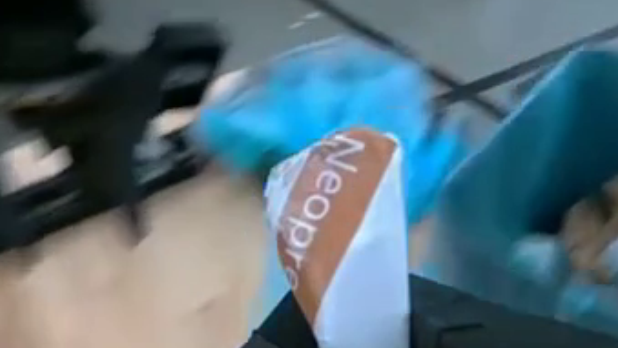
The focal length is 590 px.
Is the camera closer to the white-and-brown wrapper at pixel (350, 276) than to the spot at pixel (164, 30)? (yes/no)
yes
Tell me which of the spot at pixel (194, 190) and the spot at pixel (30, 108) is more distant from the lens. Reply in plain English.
Comparing the spot at pixel (30, 108) and the spot at pixel (194, 190), the more distant object is the spot at pixel (194, 190).
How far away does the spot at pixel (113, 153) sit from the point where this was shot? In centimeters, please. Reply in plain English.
The range from the camera to the spot at pixel (113, 153) is 25.7 centimetres.
